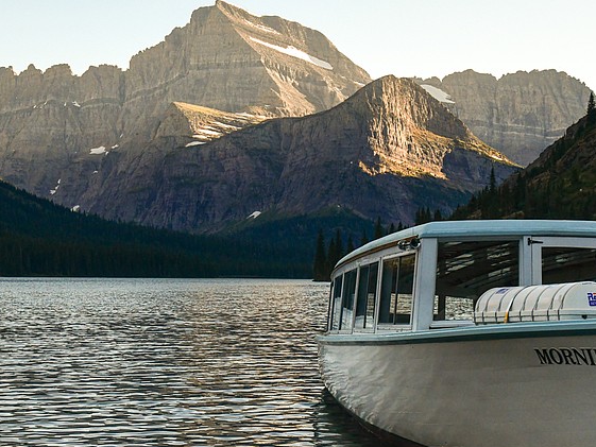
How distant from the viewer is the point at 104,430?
28.5m

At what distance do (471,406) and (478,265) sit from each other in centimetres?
418

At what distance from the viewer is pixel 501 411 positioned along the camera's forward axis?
18.6 meters

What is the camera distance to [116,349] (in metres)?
56.2

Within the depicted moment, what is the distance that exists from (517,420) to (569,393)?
5.11 feet

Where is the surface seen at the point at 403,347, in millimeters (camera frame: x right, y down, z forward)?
(2145, 2539, 21082)

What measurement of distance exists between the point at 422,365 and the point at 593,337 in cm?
490

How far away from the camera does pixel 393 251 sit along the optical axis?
77.8ft

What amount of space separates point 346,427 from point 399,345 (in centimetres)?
856

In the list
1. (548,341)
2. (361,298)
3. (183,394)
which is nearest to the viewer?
(548,341)

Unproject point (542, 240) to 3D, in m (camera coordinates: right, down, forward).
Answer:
(4.96, 0.35, 21.05)

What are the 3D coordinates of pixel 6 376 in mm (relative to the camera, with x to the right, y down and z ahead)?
(-11824, 6225, 41961)

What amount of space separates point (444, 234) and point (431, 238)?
1.25ft

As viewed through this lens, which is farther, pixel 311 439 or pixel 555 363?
pixel 311 439

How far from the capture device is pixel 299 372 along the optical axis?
4585cm

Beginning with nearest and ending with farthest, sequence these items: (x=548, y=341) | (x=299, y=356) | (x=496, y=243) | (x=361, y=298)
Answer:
1. (x=548, y=341)
2. (x=496, y=243)
3. (x=361, y=298)
4. (x=299, y=356)

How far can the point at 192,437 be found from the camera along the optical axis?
27560 millimetres

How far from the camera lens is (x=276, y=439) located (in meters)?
27.8

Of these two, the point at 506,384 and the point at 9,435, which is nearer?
the point at 506,384

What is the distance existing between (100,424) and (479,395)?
14213 millimetres

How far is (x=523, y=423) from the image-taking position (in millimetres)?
18112

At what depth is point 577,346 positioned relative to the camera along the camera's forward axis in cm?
1653
